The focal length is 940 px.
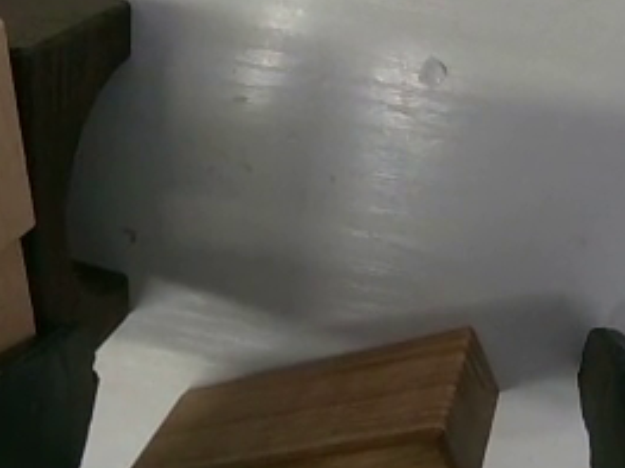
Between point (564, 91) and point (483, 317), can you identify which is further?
point (483, 317)

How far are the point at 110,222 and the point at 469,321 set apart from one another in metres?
0.065

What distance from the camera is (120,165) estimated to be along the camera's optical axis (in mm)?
161

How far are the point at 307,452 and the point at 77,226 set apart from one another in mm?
61

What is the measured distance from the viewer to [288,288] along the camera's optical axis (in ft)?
0.529

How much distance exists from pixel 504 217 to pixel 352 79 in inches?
1.23

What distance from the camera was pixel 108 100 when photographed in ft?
0.511

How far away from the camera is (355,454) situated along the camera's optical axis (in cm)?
13.5

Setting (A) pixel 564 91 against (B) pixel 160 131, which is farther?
(B) pixel 160 131

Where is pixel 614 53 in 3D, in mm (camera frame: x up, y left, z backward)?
(25, -42, -127)

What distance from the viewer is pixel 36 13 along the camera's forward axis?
0.136 m

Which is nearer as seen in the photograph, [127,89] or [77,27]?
[77,27]

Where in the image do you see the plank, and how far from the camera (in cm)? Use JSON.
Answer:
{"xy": [314, 440], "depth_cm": 14.2}

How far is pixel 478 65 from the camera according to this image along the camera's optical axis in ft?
0.437

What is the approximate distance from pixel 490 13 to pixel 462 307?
48mm

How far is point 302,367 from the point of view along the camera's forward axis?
166 mm

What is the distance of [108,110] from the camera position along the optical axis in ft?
0.514

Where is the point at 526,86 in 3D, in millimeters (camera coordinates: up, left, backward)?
(21, -31, -133)
